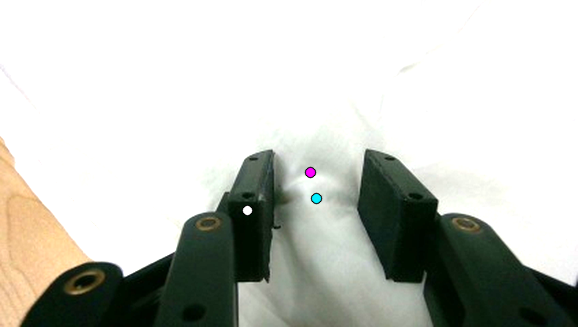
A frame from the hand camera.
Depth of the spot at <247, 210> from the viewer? about 7.6 cm
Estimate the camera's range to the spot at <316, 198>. about 12.8 cm
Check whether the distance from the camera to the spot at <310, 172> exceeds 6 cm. yes
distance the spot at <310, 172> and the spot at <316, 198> about 1.2 cm
